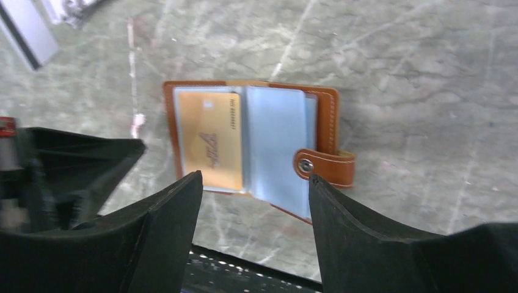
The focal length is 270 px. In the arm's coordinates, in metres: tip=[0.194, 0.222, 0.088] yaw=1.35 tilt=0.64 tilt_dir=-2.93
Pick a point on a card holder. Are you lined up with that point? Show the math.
Card holder: at (284, 151)
Where the gripper would land if lowered straight down: (278, 149)
Offset right in the picture ≈ 0.005 m
Offset up in the picture ≈ 0.000 m
Picture right, in the arm's axes = (cos(yaw), sin(yaw)) = (cos(1.35), sin(1.35)) = (0.219, 0.976)
Picture up, in the arm's axes = (-sin(yaw), cos(yaw)) = (-0.976, 0.219)
Move = offset right × picture right + offset up × picture up = 0.005 × (0.219, 0.976) + 0.000 × (-0.976, 0.219) = (0.001, 0.005) m
Goal = tip + move = (0.194, 0.222) + (0.001, 0.005) = (0.195, 0.227) m
Distance to move = √(0.001² + 0.005²) = 0.005 m
Lined up (within 0.02 m)? 0.005 < 0.02, so yes
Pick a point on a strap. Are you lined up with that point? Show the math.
Strap: at (331, 166)
Where the gripper would land if lowered straight down: (278, 149)
Offset right in the picture ≈ 0.041 m
Offset up in the picture ≈ 0.000 m
Picture right, in the arm's axes = (cos(yaw), sin(yaw)) = (cos(1.35), sin(1.35)) = (0.219, 0.976)
Picture up, in the arm's axes = (-sin(yaw), cos(yaw)) = (-0.976, 0.219)
Move = offset right × picture right + offset up × picture up = 0.041 × (0.219, 0.976) + 0.000 × (-0.976, 0.219) = (0.009, 0.040) m
Goal = tip + move = (0.194, 0.222) + (0.009, 0.040) = (0.203, 0.262) m
Distance to move = √(0.009² + 0.040²) = 0.041 m
Lined up (within 0.02 m)? 0.041 ≥ 0.02, so no
